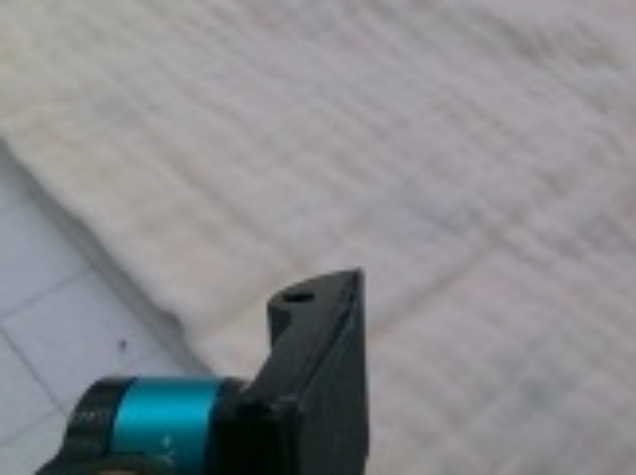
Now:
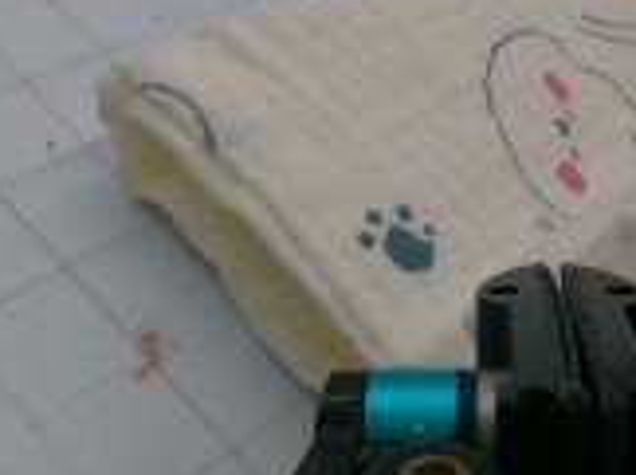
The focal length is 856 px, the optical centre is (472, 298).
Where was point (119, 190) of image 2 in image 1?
hidden
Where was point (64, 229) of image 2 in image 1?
hidden
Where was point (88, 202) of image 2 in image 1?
hidden
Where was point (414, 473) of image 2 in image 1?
on the gripper
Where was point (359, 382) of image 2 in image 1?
on the gripper
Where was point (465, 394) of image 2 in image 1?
on the gripper
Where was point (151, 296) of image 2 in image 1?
out of view
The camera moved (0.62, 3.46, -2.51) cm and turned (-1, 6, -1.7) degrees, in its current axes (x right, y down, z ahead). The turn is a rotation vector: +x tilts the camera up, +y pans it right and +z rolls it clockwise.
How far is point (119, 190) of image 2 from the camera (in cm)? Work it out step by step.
Same point in image 1: hidden, so can't triangulate
Depth by eye ≈ 16.8 cm
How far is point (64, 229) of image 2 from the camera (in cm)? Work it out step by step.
Same point in image 1: hidden, so can't triangulate
Depth by eye ≈ 16.0 cm
